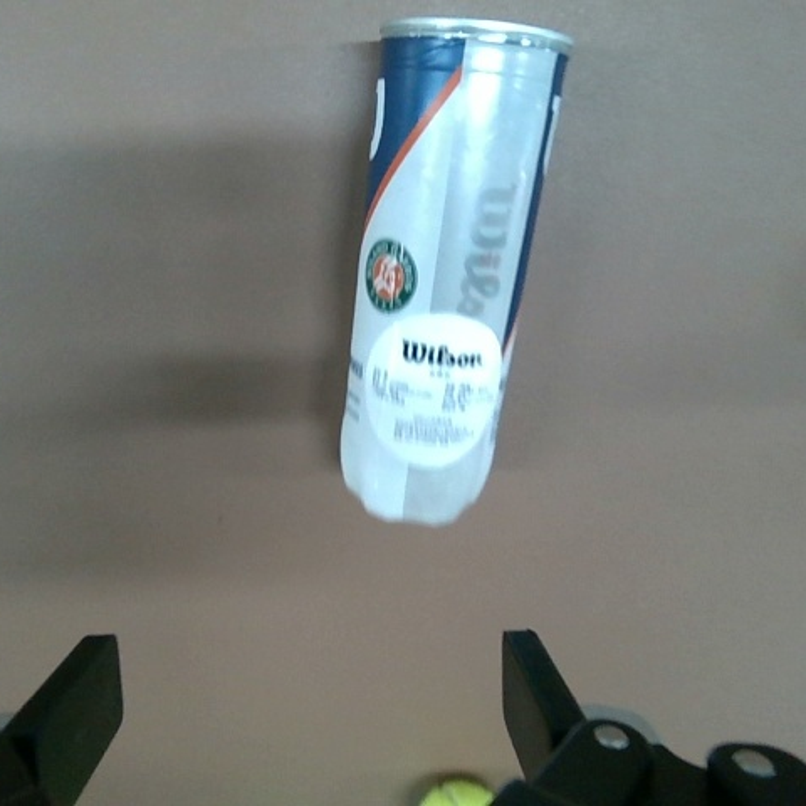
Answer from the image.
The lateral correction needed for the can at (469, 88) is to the right.
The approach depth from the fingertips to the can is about 9 cm.
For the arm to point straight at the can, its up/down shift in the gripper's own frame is 17 cm up.
